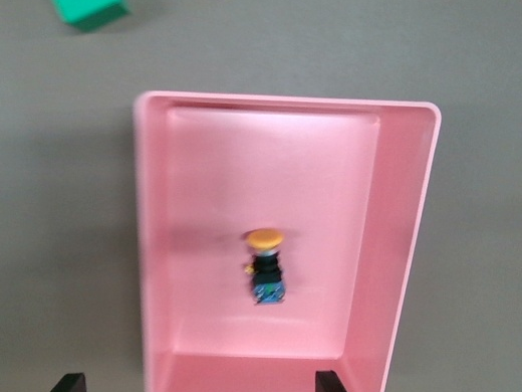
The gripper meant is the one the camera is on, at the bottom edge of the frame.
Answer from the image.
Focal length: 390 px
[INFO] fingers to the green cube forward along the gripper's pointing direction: 0.19 m.
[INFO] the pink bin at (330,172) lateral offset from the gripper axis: Right 0.12 m.
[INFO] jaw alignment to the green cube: Left 0.11 m and up 0.23 m.
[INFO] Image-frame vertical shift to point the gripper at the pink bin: Up.
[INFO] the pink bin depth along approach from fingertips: 0.27 m.
